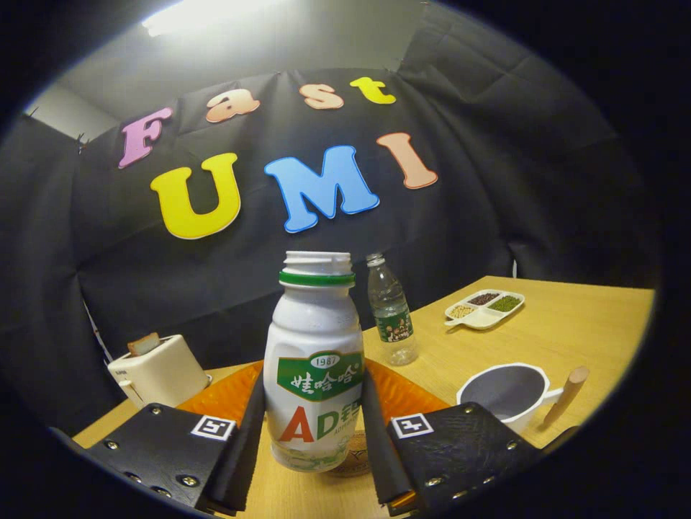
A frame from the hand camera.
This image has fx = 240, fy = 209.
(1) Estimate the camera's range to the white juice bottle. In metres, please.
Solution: 0.098 m
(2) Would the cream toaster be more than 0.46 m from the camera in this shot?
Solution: No
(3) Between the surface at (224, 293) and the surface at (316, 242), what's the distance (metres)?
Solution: 0.334 m
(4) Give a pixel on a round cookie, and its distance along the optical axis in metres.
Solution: No round cookie in this image
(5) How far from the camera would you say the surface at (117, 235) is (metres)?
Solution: 0.524 m
